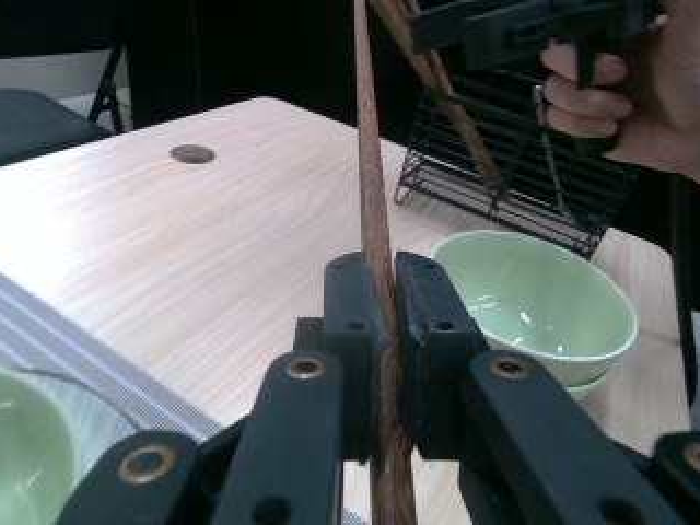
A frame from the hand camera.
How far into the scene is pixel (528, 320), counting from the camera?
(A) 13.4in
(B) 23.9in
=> A
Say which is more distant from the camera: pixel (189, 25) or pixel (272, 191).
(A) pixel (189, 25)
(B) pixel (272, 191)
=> A
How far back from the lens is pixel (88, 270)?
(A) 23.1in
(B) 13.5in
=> B
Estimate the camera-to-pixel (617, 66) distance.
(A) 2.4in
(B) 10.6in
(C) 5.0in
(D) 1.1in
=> B
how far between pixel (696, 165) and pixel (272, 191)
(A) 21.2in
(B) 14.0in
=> B
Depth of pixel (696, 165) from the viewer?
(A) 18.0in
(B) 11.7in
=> B
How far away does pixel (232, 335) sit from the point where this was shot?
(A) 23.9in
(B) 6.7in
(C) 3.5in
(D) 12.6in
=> D
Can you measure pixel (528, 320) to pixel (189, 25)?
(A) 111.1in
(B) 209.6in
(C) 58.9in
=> C
